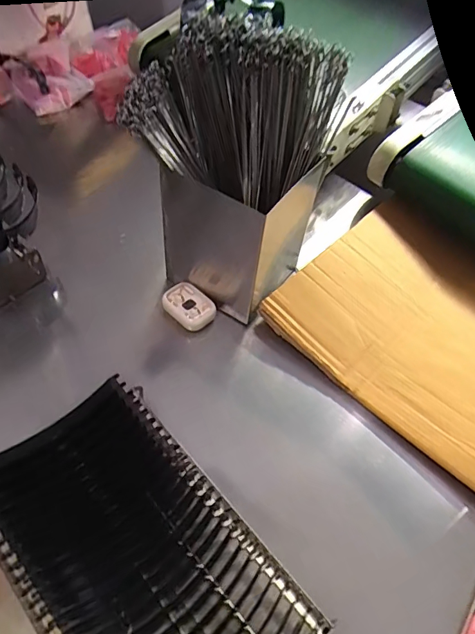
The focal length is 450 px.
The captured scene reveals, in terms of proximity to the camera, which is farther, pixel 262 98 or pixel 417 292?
pixel 417 292

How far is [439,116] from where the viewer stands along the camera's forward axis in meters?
0.80

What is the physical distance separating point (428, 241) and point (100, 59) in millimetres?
851

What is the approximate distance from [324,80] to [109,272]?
0.51m

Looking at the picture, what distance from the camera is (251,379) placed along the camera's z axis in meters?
0.67

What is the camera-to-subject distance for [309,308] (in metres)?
0.66

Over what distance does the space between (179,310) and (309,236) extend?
0.42 meters

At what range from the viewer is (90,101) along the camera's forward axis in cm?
107.9

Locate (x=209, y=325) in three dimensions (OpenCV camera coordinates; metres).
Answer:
(-0.041, 0.012, 0.657)

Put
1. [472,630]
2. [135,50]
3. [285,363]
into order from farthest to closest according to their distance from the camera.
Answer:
[135,50] → [285,363] → [472,630]

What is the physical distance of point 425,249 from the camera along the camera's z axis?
2.463ft

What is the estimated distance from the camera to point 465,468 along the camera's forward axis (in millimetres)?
565

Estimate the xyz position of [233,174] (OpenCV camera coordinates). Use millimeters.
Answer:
(-5, -187, 593)

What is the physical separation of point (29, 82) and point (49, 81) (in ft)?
0.17

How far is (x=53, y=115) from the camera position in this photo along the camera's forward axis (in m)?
1.04

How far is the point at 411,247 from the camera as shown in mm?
755

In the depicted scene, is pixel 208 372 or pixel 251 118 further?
pixel 208 372

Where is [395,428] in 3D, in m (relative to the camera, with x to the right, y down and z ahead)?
(0.205, 0.145, 0.586)

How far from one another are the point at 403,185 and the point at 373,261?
0.16 meters

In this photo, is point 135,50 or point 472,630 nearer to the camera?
point 472,630

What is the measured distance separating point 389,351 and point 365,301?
0.273 feet

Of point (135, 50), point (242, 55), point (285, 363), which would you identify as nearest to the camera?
point (242, 55)

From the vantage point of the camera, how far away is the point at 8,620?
30.45 inches
